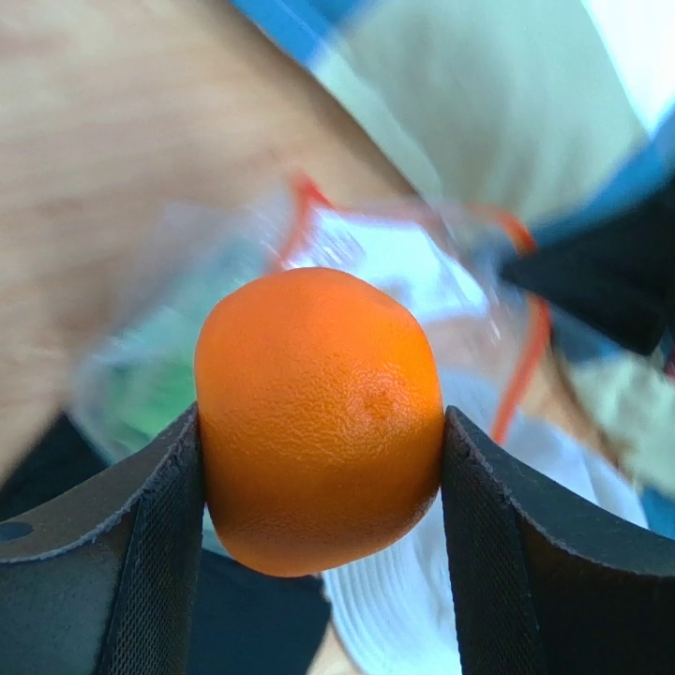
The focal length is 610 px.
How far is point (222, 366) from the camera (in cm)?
12.8
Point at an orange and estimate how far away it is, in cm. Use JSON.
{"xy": [322, 419], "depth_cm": 12.1}
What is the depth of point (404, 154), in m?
0.46
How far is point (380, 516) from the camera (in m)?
0.13
